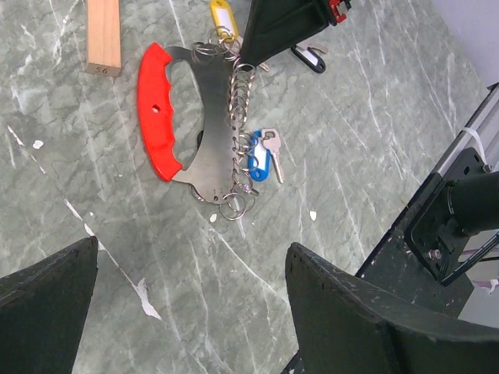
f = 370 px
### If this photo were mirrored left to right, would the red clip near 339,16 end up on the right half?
no

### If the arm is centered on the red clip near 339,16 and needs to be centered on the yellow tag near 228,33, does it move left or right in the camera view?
left

